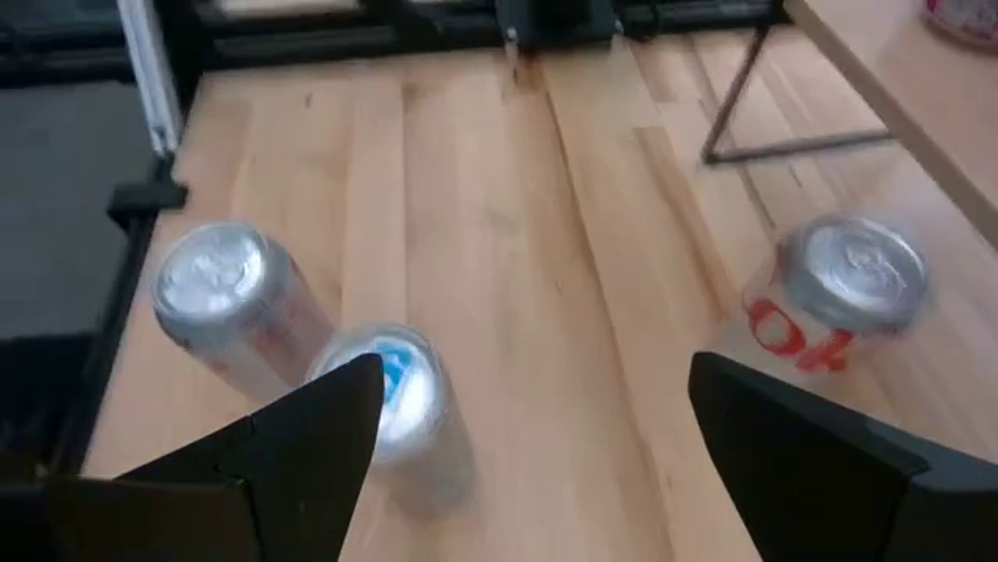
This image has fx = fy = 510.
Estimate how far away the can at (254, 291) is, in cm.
22.5
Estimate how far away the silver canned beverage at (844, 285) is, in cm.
23.4
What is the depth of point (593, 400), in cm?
31.7
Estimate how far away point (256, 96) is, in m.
0.474
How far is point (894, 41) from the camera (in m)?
0.269
